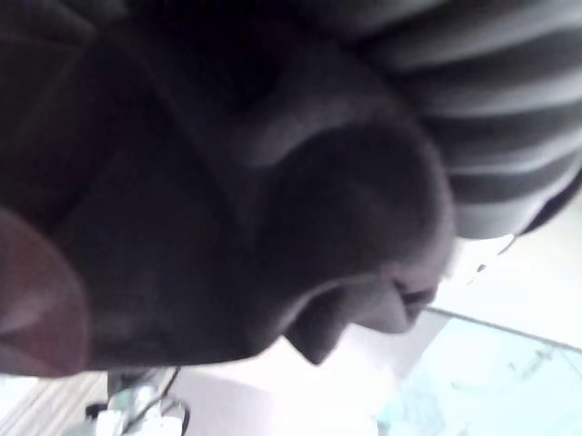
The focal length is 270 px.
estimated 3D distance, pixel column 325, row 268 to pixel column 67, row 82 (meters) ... 0.085
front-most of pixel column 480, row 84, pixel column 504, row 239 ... pixel column 480, row 84
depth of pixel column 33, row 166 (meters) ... 0.078
